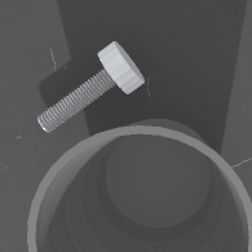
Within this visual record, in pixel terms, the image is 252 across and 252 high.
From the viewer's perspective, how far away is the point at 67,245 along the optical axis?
0.941ft

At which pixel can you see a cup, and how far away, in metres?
(142,234), 0.343 metres

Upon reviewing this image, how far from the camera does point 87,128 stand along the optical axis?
352 millimetres

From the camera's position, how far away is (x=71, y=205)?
29.8 cm

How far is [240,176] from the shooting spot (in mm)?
348

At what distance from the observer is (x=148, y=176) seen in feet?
1.145

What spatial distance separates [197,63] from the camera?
342mm

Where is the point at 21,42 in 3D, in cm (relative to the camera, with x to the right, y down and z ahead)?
(-5.0, -4.1, 34.9)

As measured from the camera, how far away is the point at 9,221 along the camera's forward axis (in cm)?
36.4

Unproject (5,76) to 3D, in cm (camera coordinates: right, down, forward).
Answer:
(-5.8, -2.4, 35.3)

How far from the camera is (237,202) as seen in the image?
0.869ft

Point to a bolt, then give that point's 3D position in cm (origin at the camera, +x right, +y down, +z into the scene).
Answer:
(96,85), at (-1.4, -1.9, 33.2)
